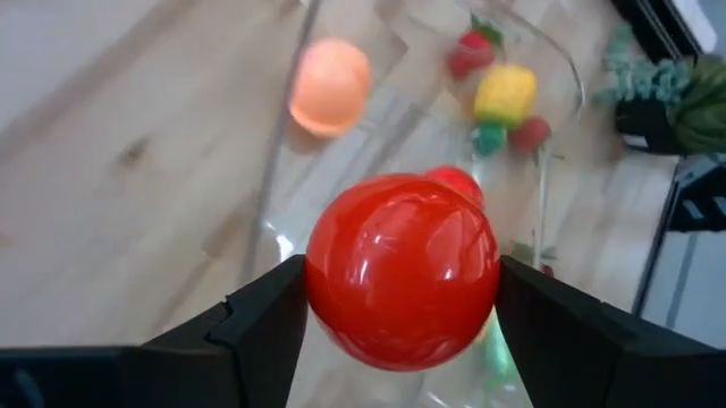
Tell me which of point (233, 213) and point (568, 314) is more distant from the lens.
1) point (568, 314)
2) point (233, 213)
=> 2
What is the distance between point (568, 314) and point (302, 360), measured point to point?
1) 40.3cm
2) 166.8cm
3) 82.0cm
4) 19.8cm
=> 4
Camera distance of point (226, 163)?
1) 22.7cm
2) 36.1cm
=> 1
